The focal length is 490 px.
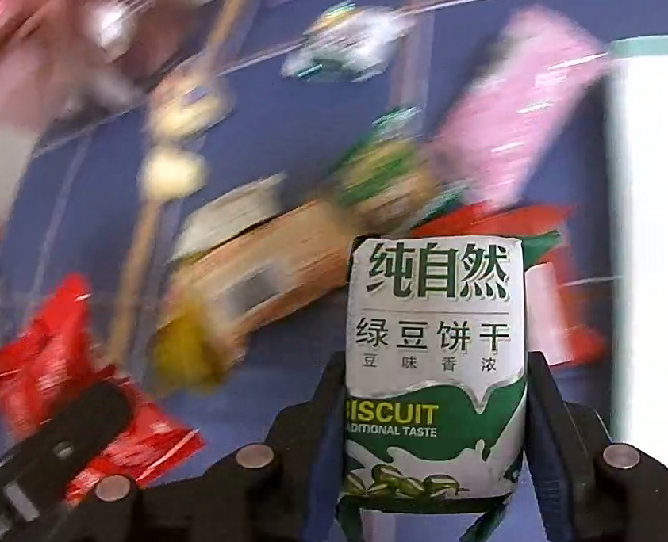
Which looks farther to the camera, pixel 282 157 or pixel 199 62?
pixel 199 62

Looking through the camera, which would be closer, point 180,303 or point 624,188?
point 624,188

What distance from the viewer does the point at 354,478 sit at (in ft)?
0.327

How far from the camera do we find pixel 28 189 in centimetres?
61.7

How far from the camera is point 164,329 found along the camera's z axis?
0.281m

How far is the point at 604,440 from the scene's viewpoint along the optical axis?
0.252 feet

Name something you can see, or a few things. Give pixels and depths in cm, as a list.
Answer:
- red packet (58, 373): 14.9 cm
- pink packet (518, 104): 21.8 cm

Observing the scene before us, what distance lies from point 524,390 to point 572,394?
0.125 meters

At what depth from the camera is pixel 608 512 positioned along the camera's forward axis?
62 millimetres

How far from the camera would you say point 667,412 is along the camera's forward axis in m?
0.168

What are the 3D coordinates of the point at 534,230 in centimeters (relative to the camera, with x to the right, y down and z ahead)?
(9.1, -1.8, 20.8)

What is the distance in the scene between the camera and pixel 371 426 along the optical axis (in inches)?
3.96

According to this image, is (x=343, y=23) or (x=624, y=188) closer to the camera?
(x=624, y=188)

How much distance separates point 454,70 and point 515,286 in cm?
23.8

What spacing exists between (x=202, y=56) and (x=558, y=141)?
0.386 metres

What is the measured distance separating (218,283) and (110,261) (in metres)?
0.223

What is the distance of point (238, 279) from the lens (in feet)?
0.815

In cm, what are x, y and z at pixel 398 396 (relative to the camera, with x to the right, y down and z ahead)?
(1.3, 2.7, 10.1)
